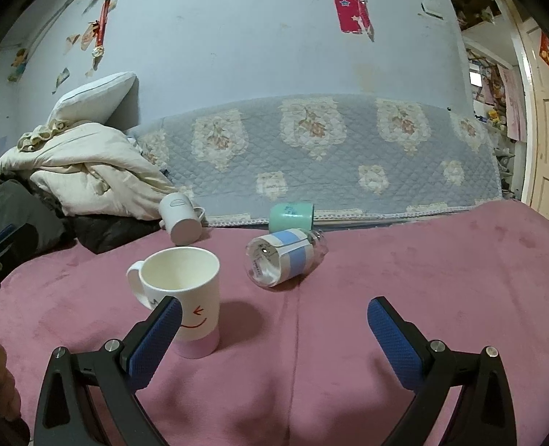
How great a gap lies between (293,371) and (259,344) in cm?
5.3

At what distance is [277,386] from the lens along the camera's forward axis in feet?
0.59

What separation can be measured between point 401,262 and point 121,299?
47.1cm

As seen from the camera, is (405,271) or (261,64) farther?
(261,64)

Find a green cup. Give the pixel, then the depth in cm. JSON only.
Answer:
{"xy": [292, 217], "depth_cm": 44.7}

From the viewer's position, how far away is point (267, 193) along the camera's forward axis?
2.076 ft

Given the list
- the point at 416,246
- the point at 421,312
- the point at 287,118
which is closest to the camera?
the point at 421,312

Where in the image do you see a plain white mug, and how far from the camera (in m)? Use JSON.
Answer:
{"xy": [181, 219], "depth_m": 0.433}

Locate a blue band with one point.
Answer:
(297, 260)

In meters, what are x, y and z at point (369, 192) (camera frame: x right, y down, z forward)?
(0.265, -0.087, 0.583)

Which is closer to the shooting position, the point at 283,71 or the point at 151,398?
the point at 151,398

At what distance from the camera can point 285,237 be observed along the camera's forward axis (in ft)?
1.14

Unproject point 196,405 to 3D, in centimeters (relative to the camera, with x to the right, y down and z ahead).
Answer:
(-7.5, 17.2, 14.9)

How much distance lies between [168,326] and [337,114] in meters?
0.67

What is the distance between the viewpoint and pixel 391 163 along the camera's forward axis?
1.892 ft

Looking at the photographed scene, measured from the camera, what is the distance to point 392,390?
141 millimetres

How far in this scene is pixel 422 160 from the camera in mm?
555

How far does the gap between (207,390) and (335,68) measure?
0.87 meters

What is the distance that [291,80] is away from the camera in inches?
25.46

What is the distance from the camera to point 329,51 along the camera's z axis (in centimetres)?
58.8
